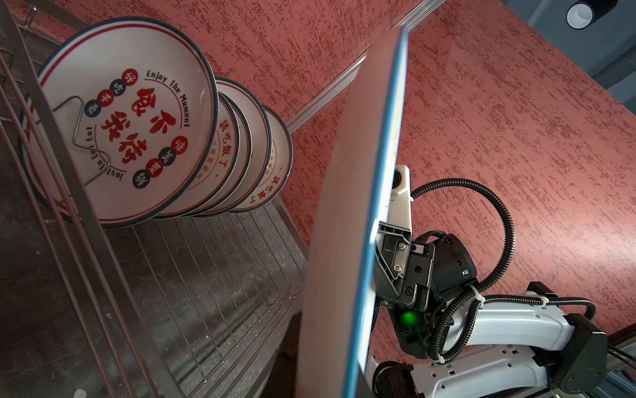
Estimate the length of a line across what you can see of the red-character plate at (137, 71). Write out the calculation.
True size ≈ 19.3 cm
Edges: (103, 22), (176, 197)
Size in the image = sqrt((176 - 103)^2 + (197 - 22)^2) = 190 px
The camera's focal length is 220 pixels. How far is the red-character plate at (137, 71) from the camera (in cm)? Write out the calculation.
Depth = focal length * true size / size in the image = 220 * 19.3 / 190 = 22.3 cm
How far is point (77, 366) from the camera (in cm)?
18.5
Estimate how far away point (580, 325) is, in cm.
29.5
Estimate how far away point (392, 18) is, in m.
0.74
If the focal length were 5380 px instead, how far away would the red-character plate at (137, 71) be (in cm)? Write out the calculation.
Depth = focal length * true size / size in the image = 5380 * 19.3 / 190 = 546.5 cm
